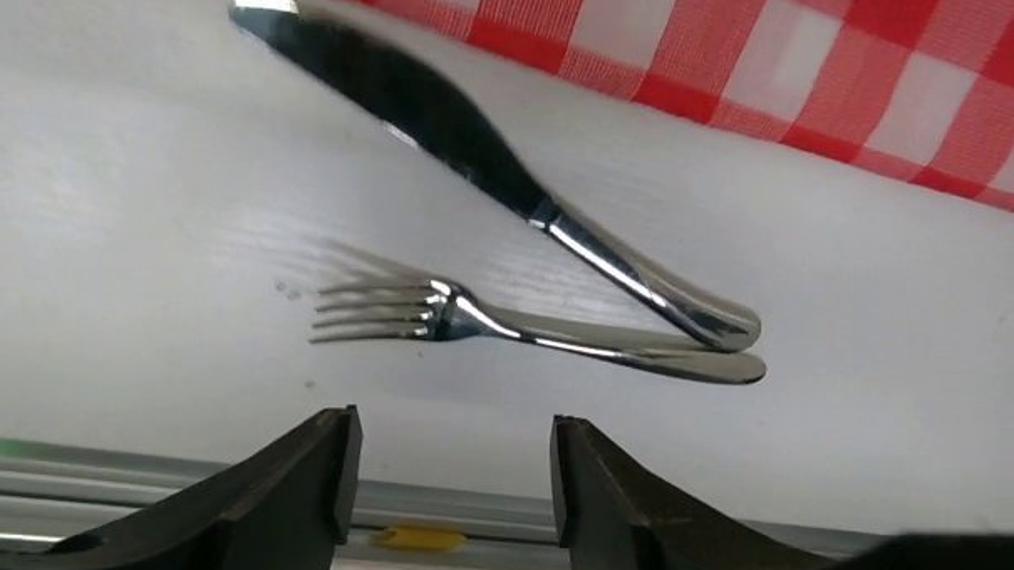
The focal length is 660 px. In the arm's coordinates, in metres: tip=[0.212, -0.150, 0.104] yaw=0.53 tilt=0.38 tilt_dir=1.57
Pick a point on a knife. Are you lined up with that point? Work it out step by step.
Knife: at (419, 104)
Going straight down, the gripper lands at: (406, 256)
Error right in the image ≈ 0.006 m
Error up in the image ≈ 0.052 m
Image right, in the arm's axes = (cos(yaw), sin(yaw)) = (cos(0.53), sin(0.53)) = (0.863, 0.506)
Image up, in the arm's axes = (-sin(yaw), cos(yaw)) = (-0.506, 0.863)
Move = error right × image right + error up × image up = 0.006 × (0.863, 0.506) + 0.052 × (-0.506, 0.863) = (-0.021, 0.048) m
New position = tip + move = (0.212, -0.150) + (-0.021, 0.048) = (0.191, -0.102) m
Length of the move = √((-0.021)² + 0.048²) = 0.052 m
Lined up (within 0.02 m)? 0.052 ≥ 0.02, so no
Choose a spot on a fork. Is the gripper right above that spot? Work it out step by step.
Fork: at (419, 309)
Going straight down, the gripper lands at: (406, 256)
Error right in the image ≈ 0.003 m
Error up in the image ≈ -0.020 m
Image right, in the arm's axes = (cos(yaw), sin(yaw)) = (cos(0.53), sin(0.53)) = (0.863, 0.506)
Image up, in the arm's axes = (-sin(yaw), cos(yaw)) = (-0.506, 0.863)
Move = error right × image right + error up × image up = 0.003 × (0.863, 0.506) + (-0.020) × (-0.506, 0.863) = (0.013, -0.016) m
New position = tip + move = (0.212, -0.150) + (0.013, -0.016) = (0.225, -0.166) m
Length of the move = √(0.013² + (-0.016)²) = 0.021 m
Lined up (within 0.02 m)? 0.021 ≥ 0.02, so no
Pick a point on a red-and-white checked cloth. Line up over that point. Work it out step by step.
Red-and-white checked cloth: at (858, 54)
Going straight down, the gripper lands at: (406, 256)
Error right in the image ≈ 0.146 m
Error up in the image ≈ 0.065 m
Image right, in the arm's axes = (cos(yaw), sin(yaw)) = (cos(0.53), sin(0.53)) = (0.863, 0.506)
Image up, in the arm's axes = (-sin(yaw), cos(yaw)) = (-0.506, 0.863)
Move = error right × image right + error up × image up = 0.146 × (0.863, 0.506) + 0.065 × (-0.506, 0.863) = (0.093, 0.130) m
New position = tip + move = (0.212, -0.150) + (0.093, 0.130) = (0.305, -0.020) m
Length of the move = √(0.093² + 0.130²) = 0.160 m
Lined up before the move (within 0.02 m)? 0.160 ≥ 0.02, so no
